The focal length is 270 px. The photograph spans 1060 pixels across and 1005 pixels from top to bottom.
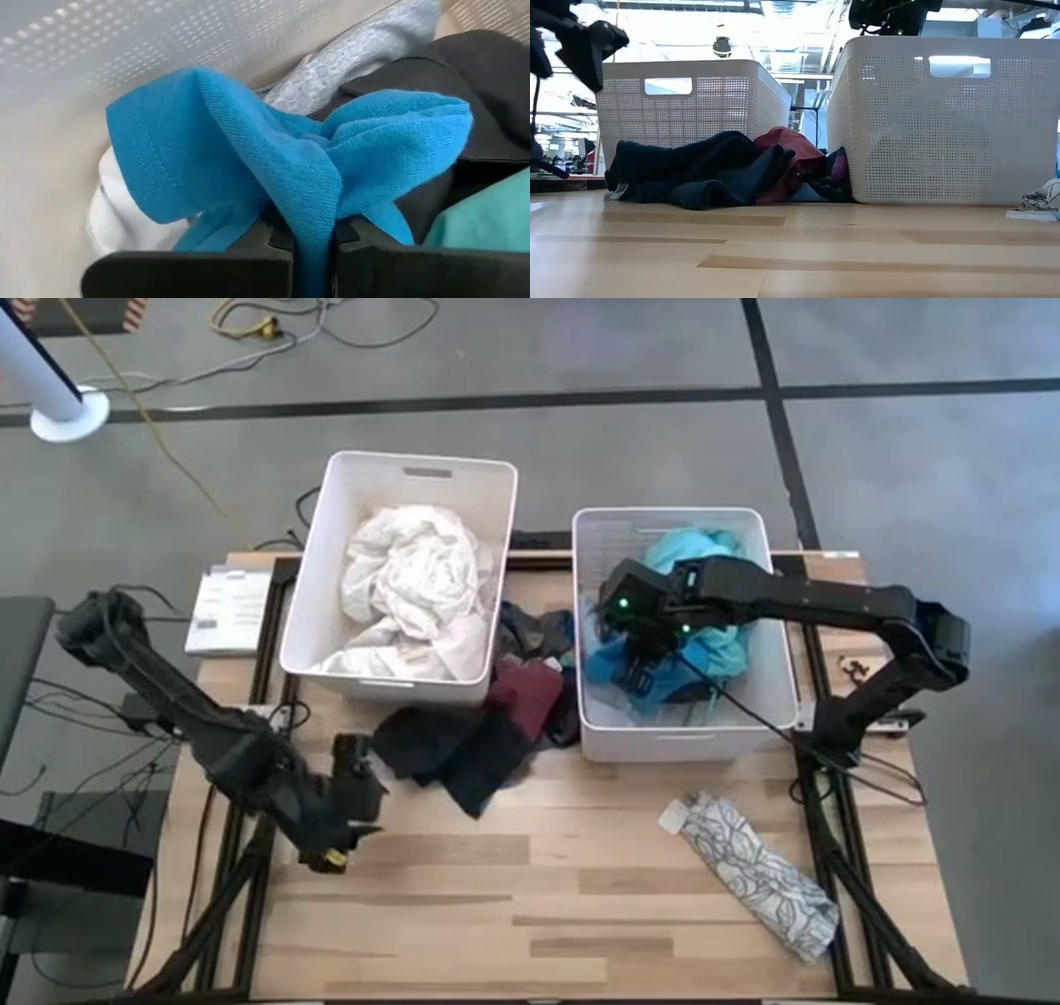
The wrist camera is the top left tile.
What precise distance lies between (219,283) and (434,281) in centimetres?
2.8

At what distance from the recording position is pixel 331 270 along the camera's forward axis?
0.213 feet

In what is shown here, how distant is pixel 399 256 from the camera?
0.036 m

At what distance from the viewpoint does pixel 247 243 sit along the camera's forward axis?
0.061 m

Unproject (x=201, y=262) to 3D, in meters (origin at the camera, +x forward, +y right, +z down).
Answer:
(0.034, -0.008, 0.014)

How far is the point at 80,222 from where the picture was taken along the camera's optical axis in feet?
0.570

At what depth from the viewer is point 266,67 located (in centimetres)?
18.9

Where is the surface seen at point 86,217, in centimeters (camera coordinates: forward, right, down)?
(17.7, -12.0, 4.4)

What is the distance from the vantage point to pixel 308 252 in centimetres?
7.2

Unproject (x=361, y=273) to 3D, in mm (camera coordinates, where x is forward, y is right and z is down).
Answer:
(46, 16, 21)

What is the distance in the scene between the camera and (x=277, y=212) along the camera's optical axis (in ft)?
0.255

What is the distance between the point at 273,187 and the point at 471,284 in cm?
5.1

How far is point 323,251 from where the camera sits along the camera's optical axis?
0.219 feet

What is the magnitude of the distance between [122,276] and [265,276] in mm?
19

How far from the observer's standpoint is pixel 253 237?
6.4 centimetres
